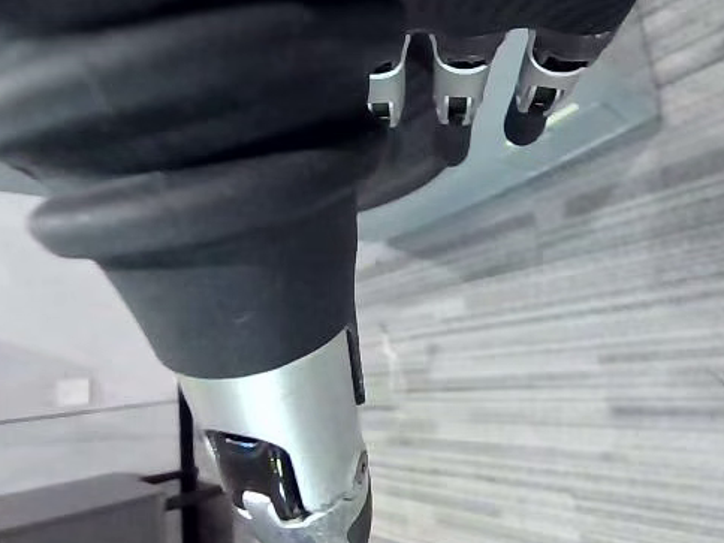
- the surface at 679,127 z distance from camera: 54.0 cm.
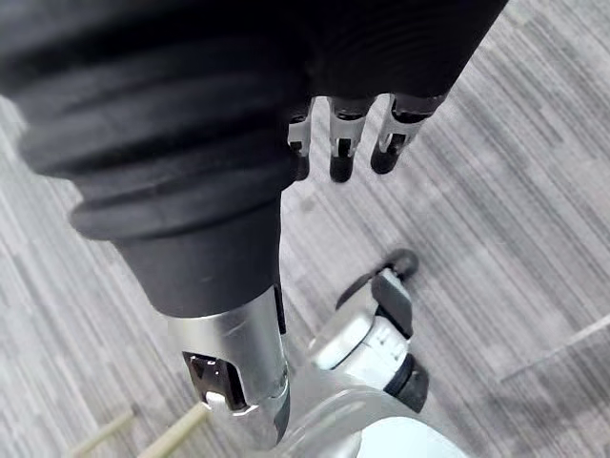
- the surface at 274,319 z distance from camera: 7.5 cm.
